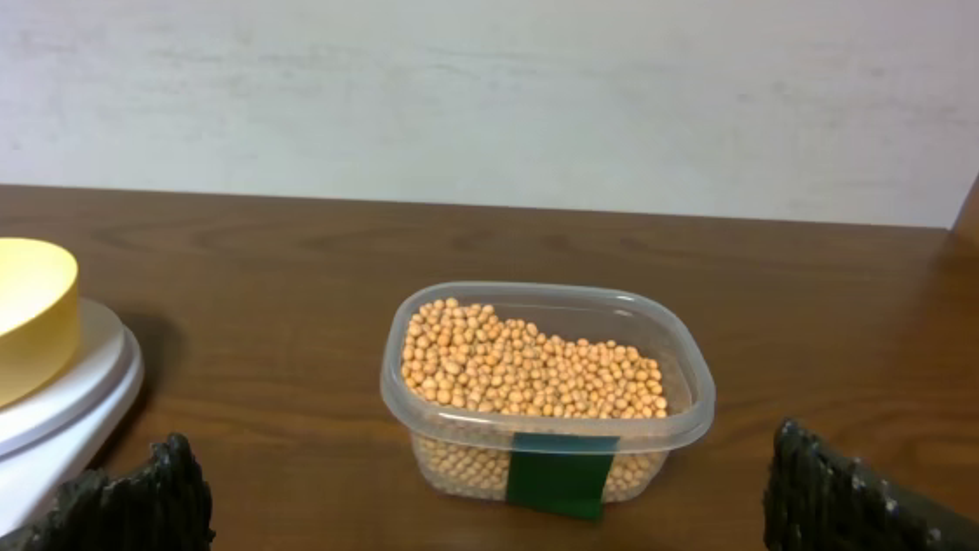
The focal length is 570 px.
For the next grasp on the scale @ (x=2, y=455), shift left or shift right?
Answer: left
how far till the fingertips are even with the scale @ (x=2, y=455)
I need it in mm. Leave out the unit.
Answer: 136
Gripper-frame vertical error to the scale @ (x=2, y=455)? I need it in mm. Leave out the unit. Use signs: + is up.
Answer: -109
